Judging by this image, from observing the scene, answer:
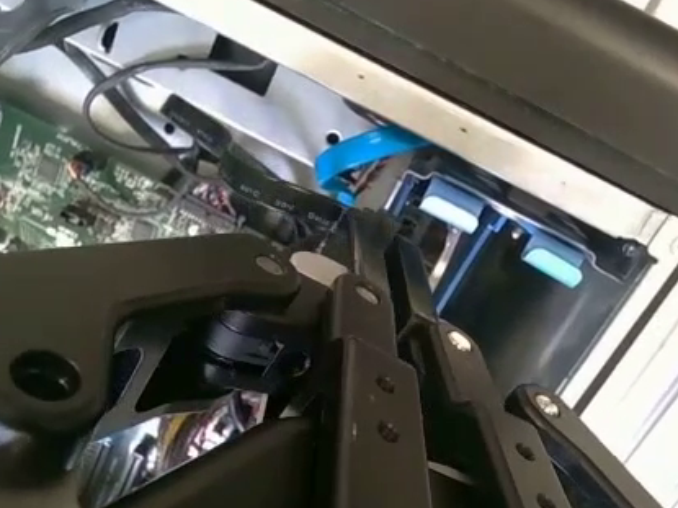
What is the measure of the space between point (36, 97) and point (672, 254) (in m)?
0.317

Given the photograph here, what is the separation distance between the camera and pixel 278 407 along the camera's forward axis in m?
0.111

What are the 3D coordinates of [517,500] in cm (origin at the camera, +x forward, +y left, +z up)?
(8.1, -2.3, -3.2)

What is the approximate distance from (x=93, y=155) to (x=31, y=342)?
0.929 ft

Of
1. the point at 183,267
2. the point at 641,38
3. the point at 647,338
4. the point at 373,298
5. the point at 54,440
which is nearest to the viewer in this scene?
the point at 54,440

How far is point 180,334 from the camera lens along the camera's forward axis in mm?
104

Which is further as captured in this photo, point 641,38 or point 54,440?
point 641,38

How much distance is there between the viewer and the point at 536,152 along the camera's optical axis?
157 mm

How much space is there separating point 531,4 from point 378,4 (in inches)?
1.40

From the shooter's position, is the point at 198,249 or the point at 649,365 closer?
the point at 198,249

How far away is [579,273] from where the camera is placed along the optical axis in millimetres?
171

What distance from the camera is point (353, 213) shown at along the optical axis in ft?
0.520

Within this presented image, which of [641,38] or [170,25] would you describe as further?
[170,25]

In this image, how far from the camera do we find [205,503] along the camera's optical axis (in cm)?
7.0

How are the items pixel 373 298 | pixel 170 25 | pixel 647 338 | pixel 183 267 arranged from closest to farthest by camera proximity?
pixel 183 267 → pixel 373 298 → pixel 170 25 → pixel 647 338

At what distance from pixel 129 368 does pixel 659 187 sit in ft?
0.420

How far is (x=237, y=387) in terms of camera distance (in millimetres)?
107

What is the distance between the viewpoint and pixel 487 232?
214 millimetres

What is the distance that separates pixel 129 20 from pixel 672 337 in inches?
11.64

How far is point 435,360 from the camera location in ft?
0.386

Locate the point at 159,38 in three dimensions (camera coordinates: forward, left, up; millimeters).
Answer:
(235, 64, 77)

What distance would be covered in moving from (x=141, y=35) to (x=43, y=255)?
0.559ft

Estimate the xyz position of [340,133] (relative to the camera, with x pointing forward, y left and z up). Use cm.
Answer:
(23.5, -0.1, 4.3)
